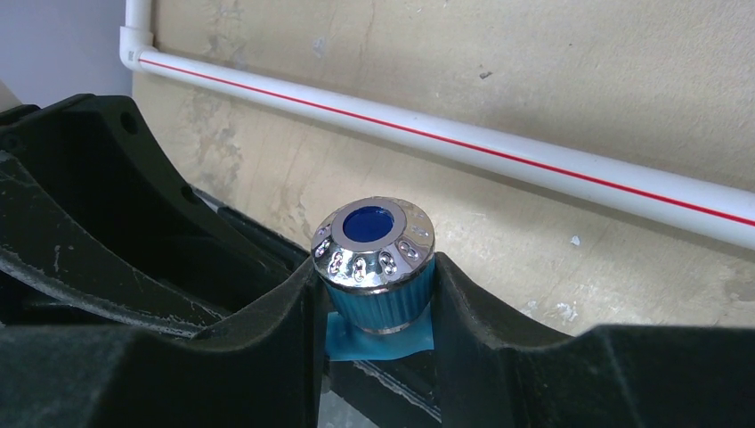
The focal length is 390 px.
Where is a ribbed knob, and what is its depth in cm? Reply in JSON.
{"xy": [373, 241], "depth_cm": 11.3}
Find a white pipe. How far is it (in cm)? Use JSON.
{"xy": [709, 209], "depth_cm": 17.6}
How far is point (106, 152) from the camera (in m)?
0.126
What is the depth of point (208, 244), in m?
0.146
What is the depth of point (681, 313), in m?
0.207
